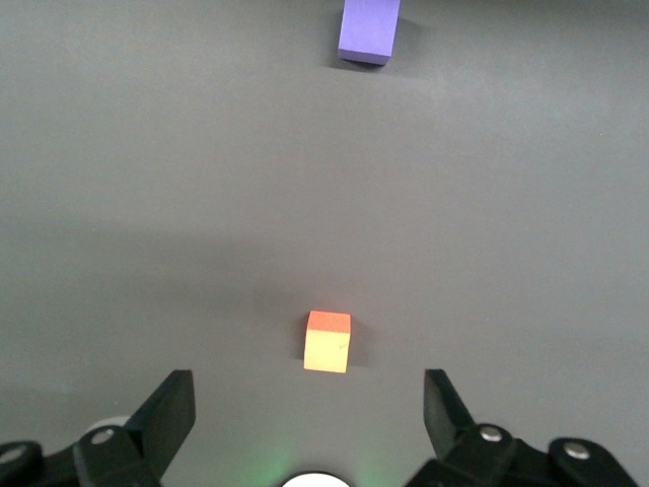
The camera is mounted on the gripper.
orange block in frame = yep
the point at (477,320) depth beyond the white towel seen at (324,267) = white towel not visible
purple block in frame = yep
